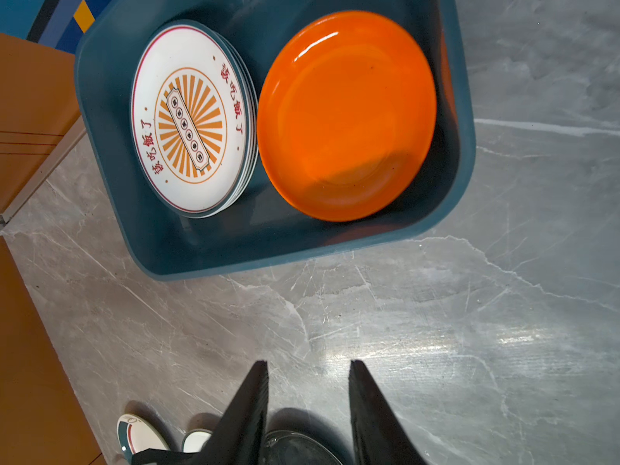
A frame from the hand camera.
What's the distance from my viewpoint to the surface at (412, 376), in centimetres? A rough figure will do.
27 centimetres

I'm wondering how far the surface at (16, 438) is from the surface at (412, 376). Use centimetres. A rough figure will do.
87 centimetres

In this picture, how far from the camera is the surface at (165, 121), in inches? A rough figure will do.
12 inches

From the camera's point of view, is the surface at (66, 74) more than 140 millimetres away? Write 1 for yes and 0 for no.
1

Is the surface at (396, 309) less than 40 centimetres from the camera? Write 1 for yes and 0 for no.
1

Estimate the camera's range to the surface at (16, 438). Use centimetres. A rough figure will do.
59 centimetres

